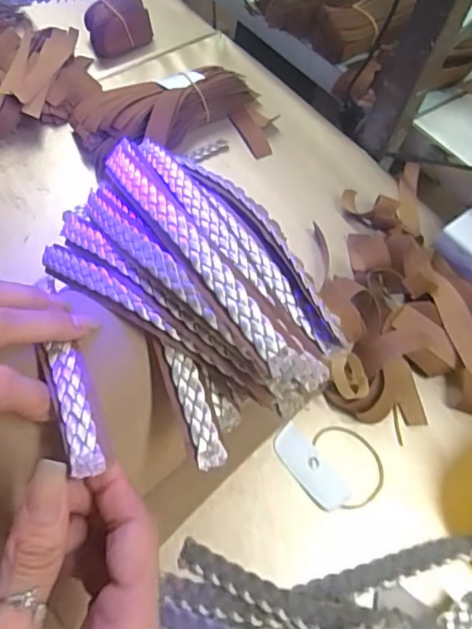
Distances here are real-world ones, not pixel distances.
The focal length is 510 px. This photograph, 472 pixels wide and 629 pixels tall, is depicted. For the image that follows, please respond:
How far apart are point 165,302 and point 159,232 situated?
0.036m

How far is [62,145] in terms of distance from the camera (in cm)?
46.7

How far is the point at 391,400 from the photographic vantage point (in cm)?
39.6

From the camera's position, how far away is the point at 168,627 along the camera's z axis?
0.335 meters

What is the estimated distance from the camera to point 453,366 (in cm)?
41.2

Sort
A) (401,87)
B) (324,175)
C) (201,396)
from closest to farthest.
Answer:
(201,396), (401,87), (324,175)

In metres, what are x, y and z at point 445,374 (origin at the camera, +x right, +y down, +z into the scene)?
(0.145, 0.030, 0.419)

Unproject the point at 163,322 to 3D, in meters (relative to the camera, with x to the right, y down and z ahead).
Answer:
(-0.038, -0.001, 0.274)

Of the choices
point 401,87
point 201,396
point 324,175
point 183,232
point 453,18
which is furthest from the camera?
point 324,175

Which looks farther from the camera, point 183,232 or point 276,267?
point 276,267

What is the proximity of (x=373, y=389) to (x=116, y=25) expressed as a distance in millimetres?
439

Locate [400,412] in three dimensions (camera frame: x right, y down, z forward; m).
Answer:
(0.107, 0.053, 0.400)

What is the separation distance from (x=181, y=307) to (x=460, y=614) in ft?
0.728

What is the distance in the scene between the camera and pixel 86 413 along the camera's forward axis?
0.249m

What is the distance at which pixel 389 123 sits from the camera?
1.514 feet

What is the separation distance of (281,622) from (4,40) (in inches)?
21.73

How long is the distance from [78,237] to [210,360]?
11.0 centimetres

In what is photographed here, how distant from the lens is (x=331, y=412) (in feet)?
1.304

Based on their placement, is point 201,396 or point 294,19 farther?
point 294,19

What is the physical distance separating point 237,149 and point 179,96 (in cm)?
7.8

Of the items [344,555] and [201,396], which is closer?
[201,396]

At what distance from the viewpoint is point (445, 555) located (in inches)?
14.39

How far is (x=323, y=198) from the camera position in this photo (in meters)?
0.468
